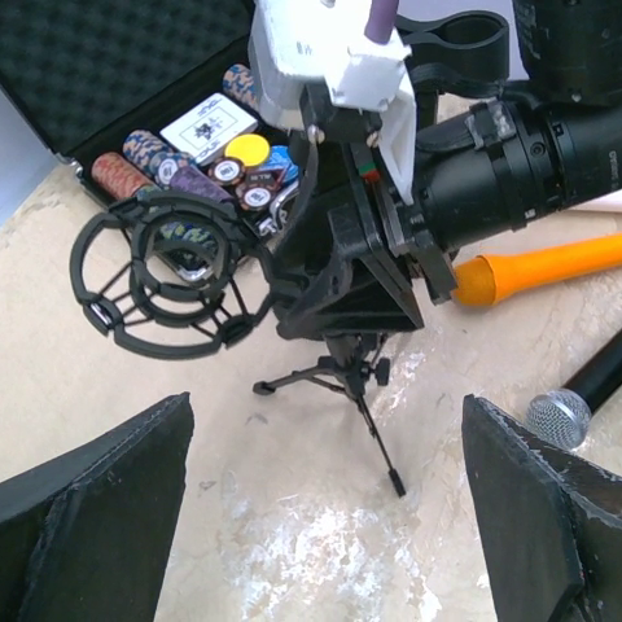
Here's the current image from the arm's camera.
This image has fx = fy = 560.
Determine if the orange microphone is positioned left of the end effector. No
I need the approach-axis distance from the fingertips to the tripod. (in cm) I'd say 16.5 cm.
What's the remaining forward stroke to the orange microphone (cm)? Still 29.0 cm.
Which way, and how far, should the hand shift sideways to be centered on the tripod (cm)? Looks like 0.7 cm to the right.
